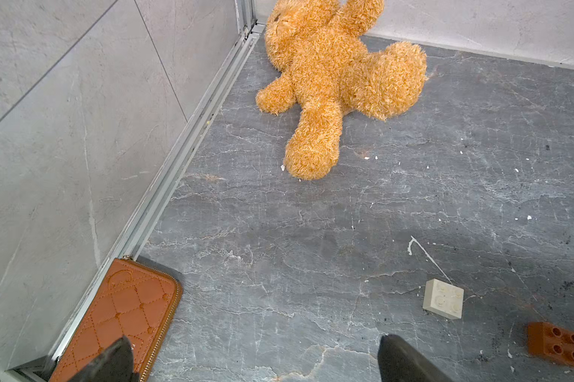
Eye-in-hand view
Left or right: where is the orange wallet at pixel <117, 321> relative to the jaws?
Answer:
Left
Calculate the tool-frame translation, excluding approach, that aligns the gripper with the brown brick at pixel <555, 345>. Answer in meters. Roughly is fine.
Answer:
Right by 0.30 meters and down by 0.14 meters
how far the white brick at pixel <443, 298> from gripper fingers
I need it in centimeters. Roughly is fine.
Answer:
28 centimeters
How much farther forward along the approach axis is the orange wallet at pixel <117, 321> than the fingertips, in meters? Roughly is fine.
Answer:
0.15 meters
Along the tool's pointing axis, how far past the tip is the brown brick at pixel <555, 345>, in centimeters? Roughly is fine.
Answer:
11 centimeters
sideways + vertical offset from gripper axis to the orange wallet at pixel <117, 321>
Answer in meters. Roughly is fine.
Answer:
Left by 0.17 meters and down by 0.15 meters
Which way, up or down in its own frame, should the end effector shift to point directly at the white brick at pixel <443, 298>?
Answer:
Down
